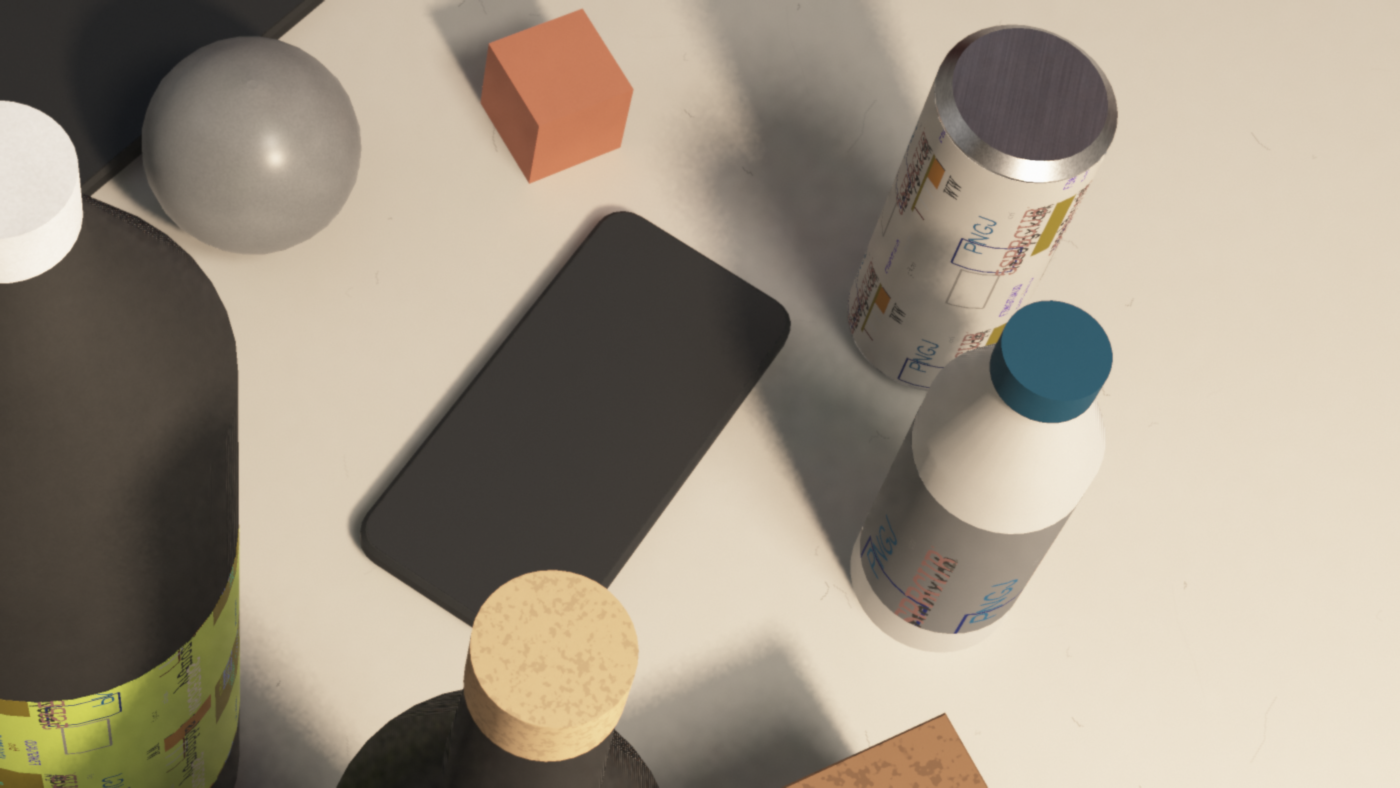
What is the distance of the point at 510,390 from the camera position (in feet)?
2.723

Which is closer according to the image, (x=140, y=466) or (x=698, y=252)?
(x=140, y=466)

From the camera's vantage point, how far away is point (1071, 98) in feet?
2.484

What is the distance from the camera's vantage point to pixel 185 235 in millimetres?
848

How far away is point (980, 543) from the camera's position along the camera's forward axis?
75.0 cm

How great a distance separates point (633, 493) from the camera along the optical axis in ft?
2.690

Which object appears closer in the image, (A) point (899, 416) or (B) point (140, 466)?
(B) point (140, 466)

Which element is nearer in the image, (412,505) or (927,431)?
(927,431)

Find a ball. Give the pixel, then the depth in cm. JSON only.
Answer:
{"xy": [251, 145], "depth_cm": 79.5}

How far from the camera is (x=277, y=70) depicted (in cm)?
80.4

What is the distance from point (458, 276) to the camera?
856 mm

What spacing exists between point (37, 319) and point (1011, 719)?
0.390 m

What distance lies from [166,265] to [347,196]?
276mm

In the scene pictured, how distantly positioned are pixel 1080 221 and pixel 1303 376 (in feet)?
0.294

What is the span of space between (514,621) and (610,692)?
0.021 metres

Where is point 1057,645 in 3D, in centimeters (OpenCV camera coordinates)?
(11.0, 7.7, 82.7)

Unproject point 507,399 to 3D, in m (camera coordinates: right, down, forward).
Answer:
(-0.059, 0.002, 0.828)

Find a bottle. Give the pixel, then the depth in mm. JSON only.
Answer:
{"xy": [985, 480], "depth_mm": 726}

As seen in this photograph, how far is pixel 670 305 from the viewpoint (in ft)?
2.797
